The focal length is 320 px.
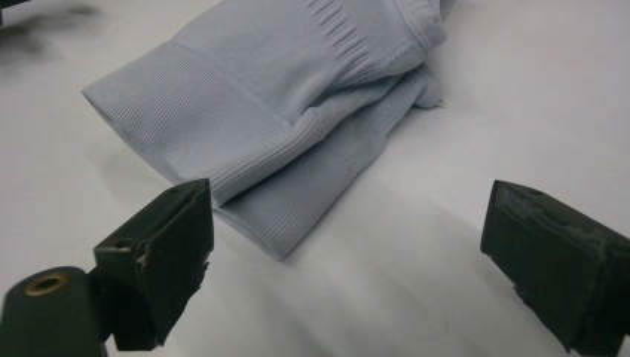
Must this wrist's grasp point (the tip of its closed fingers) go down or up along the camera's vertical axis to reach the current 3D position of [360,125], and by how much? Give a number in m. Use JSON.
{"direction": "up", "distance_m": 0.034}

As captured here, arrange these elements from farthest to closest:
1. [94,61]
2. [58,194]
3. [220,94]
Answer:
[94,61] > [58,194] > [220,94]

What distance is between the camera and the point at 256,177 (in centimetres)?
14.0

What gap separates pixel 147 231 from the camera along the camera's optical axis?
0.07 meters

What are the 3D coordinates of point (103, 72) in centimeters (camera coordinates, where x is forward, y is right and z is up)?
(27.9, -18.4, 9.2)

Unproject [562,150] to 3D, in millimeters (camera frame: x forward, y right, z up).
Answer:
(160, 124, 14)

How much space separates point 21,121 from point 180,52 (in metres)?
0.17

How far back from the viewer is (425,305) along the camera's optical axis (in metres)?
0.12

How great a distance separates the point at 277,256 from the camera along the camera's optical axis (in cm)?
13.5

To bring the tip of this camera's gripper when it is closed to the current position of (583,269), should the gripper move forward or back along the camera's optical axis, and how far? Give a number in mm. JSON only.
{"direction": "back", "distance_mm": 50}

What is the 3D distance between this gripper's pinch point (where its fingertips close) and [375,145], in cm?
6.7

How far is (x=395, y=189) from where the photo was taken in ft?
0.51

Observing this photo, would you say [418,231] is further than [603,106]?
No

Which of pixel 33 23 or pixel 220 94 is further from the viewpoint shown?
pixel 33 23

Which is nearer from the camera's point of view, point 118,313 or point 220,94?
point 118,313

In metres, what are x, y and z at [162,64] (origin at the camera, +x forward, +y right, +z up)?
(0.169, -0.080, 0.059)

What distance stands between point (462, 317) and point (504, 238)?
46mm

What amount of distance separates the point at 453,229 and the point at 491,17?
0.21 meters

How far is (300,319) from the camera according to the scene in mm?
123

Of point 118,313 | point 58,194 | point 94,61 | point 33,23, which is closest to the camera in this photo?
point 118,313

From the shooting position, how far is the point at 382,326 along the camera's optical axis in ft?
0.38

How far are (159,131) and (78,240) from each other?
0.225 ft

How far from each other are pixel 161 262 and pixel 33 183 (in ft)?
0.62

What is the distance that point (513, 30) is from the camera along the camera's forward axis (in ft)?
0.80

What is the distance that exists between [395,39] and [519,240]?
117 mm

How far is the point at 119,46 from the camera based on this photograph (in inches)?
12.20

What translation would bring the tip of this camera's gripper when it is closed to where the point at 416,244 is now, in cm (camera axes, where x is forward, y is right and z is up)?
(2.4, 3.5, -2.2)
